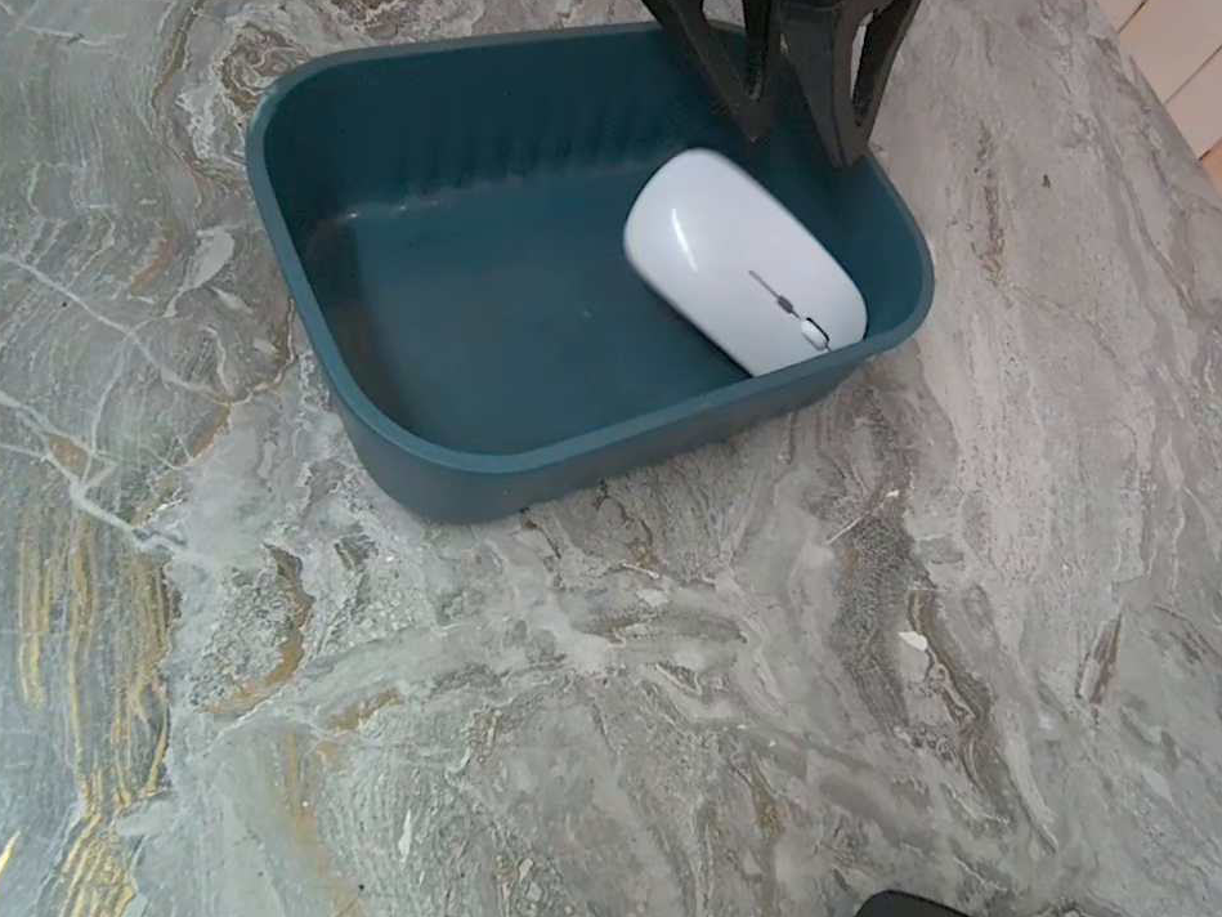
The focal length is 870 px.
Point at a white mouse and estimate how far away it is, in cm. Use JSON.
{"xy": [721, 247], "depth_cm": 36.5}
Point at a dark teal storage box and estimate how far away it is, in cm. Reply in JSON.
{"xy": [455, 166], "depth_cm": 36.1}
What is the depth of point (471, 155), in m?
0.36
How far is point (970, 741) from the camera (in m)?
0.34
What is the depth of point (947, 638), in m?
0.36
